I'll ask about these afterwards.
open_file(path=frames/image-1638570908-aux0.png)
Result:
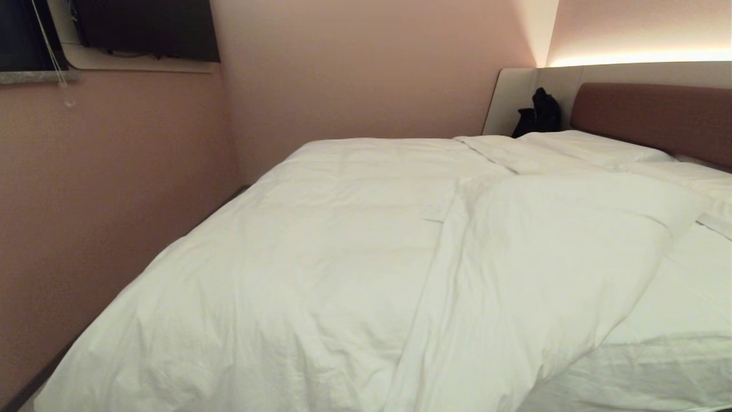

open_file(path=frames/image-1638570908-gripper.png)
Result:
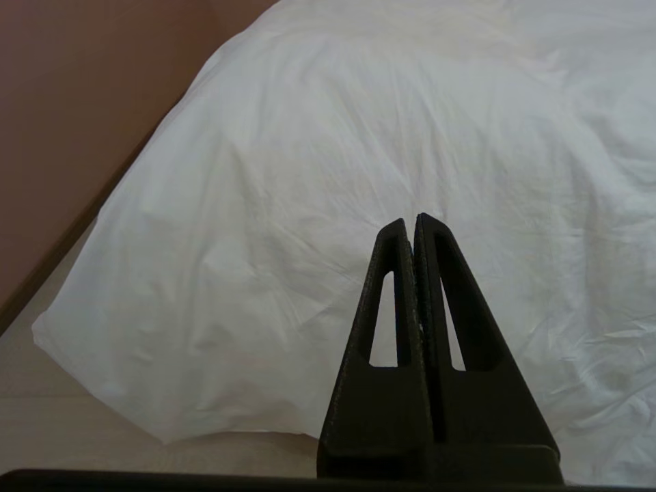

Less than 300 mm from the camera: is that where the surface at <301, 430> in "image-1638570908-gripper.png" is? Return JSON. {"answer": false}
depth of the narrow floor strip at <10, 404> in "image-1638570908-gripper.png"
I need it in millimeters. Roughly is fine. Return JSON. {"answer_mm": 940}
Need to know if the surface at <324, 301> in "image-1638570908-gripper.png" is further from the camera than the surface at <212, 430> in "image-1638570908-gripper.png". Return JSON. {"answer": false}
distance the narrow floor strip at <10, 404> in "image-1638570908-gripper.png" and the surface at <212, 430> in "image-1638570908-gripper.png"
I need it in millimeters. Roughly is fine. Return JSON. {"answer_mm": 543}
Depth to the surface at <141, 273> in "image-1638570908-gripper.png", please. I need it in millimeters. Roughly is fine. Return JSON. {"answer_mm": 493}
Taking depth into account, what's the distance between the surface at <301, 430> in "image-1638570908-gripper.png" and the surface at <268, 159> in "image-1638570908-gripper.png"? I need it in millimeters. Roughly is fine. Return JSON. {"answer_mm": 347}
